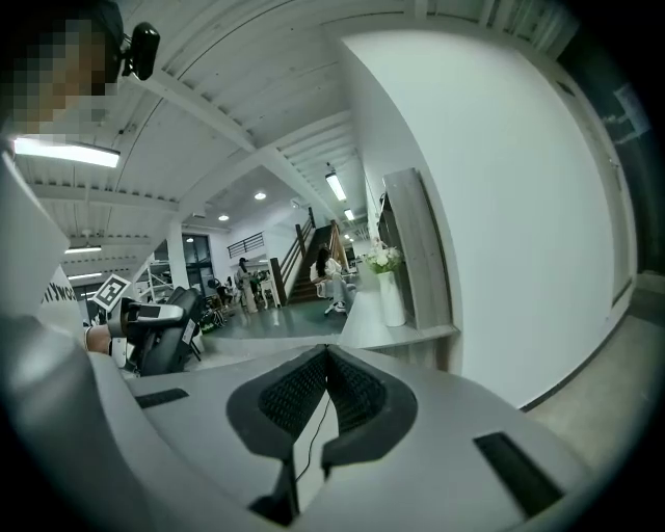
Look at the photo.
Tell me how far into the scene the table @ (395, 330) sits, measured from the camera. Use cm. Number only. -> 59.0
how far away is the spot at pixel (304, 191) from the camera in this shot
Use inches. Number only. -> 120.2
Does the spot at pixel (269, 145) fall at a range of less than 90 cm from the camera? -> no
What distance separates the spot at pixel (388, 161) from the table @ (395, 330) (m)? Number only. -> 0.948
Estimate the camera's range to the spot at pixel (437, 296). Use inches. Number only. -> 20.2
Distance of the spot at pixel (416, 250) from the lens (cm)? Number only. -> 52.1
